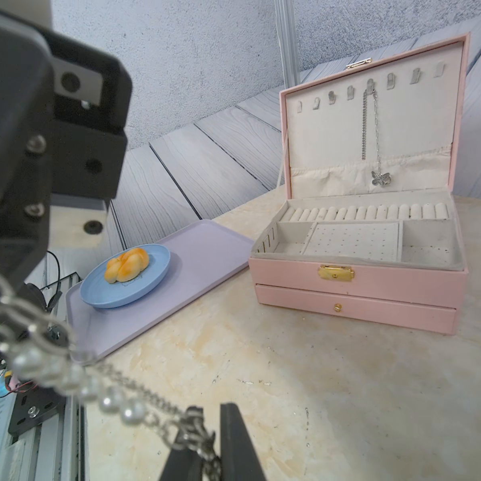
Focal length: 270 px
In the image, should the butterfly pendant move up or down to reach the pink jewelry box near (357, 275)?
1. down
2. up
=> 1.
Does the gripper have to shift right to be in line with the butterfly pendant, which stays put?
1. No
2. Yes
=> 2.
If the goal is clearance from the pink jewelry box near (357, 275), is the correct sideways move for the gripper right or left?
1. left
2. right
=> 1.
